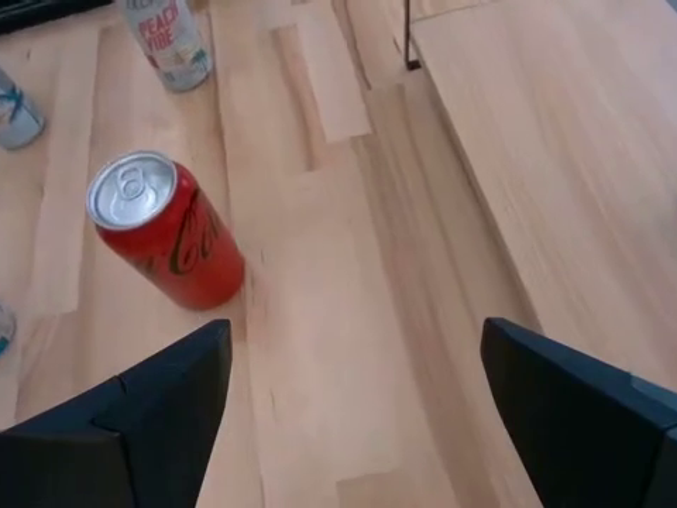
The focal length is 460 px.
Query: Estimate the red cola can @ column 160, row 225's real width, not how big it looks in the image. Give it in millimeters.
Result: It's about 59 millimeters across.
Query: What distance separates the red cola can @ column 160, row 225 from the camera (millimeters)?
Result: Approximately 253 millimeters.
